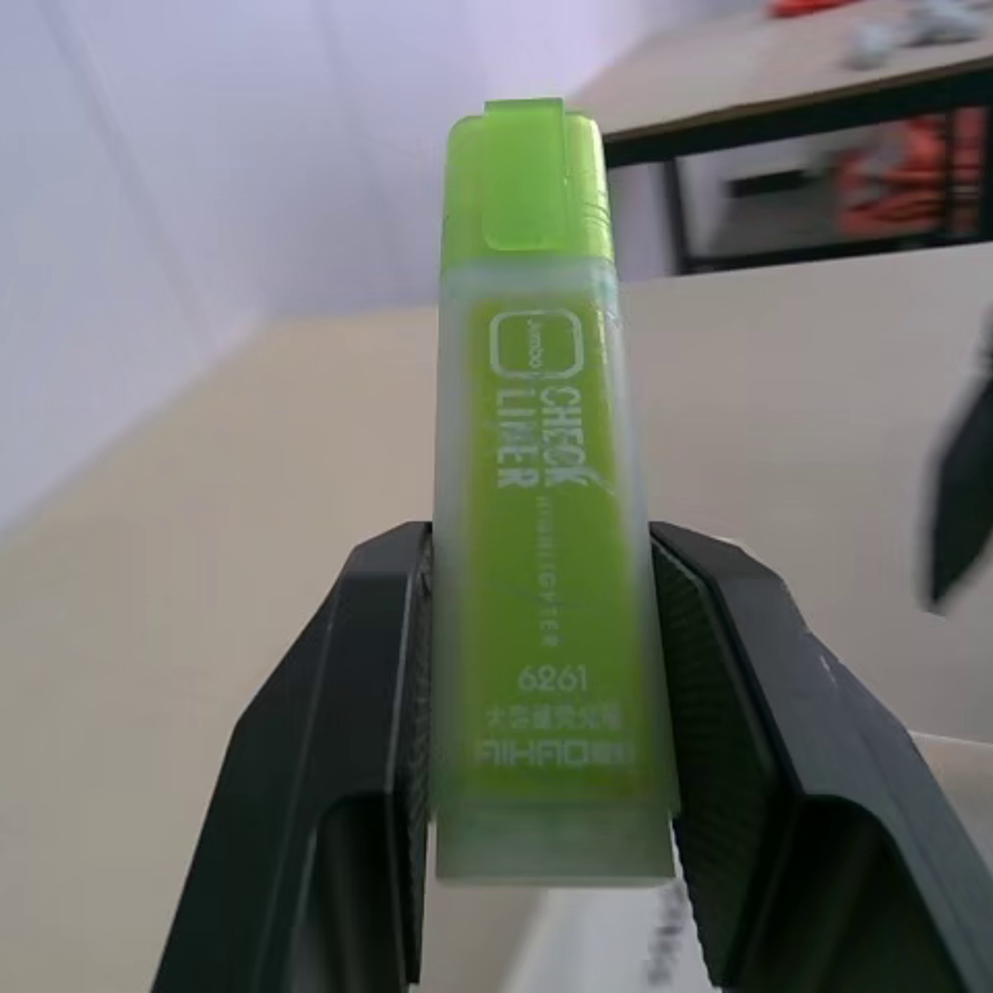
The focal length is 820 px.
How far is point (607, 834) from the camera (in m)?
0.075
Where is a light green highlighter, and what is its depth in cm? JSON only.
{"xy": [553, 776], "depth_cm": 7.6}
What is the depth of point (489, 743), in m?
0.078
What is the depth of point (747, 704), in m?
0.063
